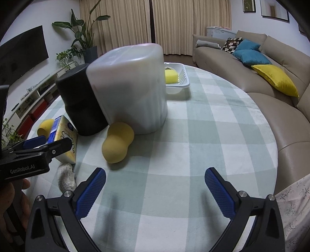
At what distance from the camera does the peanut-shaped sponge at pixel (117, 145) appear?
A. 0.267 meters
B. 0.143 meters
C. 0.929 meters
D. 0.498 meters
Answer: B
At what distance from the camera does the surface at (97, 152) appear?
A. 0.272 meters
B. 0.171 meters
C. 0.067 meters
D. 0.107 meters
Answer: B
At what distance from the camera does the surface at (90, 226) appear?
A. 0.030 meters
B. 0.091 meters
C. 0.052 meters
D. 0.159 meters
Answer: B
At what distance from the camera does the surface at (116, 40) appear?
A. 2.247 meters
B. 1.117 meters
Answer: A
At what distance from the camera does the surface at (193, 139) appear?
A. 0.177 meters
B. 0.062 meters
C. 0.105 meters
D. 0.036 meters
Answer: A
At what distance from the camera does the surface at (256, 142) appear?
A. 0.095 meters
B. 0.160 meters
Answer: B
